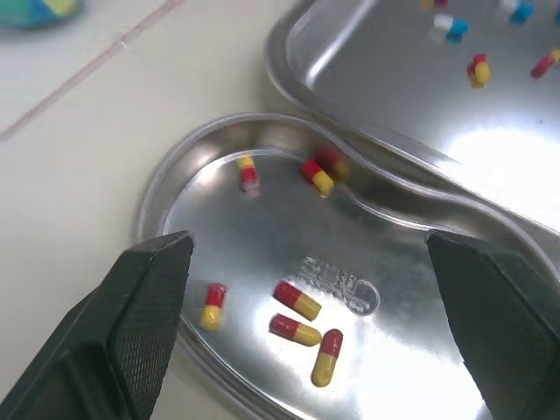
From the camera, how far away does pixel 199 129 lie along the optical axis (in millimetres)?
156

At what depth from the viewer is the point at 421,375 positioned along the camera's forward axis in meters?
0.133

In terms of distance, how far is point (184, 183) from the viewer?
0.157 m

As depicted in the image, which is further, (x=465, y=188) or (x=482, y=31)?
(x=482, y=31)

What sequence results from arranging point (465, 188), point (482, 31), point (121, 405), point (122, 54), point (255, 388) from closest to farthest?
point (121, 405) < point (255, 388) < point (465, 188) < point (122, 54) < point (482, 31)

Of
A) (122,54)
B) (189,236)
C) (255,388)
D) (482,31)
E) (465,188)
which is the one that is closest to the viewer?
(189,236)

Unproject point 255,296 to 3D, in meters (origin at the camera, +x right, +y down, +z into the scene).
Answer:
(-0.011, 0.036, 0.145)

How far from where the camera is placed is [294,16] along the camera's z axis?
0.193 m

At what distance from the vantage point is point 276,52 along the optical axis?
178 mm

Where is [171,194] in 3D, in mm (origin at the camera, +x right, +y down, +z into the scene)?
(-49, -7, 152)

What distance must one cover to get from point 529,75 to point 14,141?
302mm

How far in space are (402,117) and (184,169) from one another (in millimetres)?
123

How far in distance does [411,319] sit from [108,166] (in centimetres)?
15.7

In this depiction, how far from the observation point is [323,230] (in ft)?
0.524

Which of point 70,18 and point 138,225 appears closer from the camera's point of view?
point 138,225

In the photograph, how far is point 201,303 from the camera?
5.52 inches

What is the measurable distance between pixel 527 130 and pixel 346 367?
16.8 cm

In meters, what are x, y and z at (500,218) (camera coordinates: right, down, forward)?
(0.091, 0.003, 0.142)

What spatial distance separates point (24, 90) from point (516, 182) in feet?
0.892

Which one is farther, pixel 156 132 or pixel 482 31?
pixel 482 31

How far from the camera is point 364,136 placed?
0.521 feet

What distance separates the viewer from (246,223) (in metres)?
0.159

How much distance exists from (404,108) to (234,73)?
0.101m
